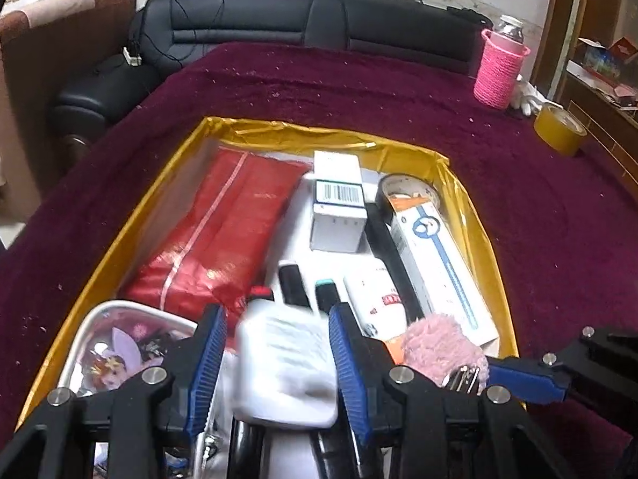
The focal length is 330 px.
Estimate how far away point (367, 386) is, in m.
0.074
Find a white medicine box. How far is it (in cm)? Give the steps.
Location: (337, 197)
Edges: (313, 201), (364, 203)
Size in the image = √((364 − 313)² + (203 − 201)²) = 51 px
Physical size ≈ 3.5 cm
Depth = focal length × physical size / size in the image = 330 × 3.5 / 51 = 22.6 cm
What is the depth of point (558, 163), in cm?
38.2
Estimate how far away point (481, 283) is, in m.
0.175
